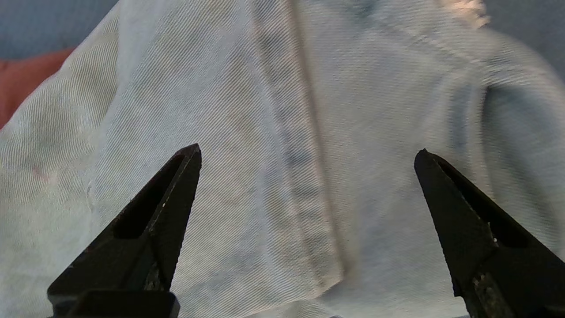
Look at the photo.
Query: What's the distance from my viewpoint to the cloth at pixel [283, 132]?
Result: That's 15.5 centimetres.
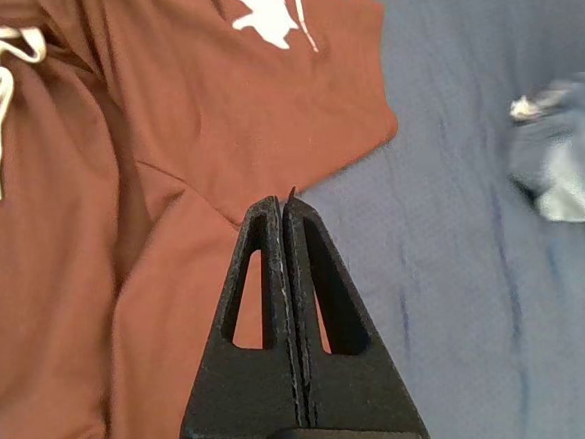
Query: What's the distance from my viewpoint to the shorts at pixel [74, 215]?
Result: That's 31.4 centimetres.
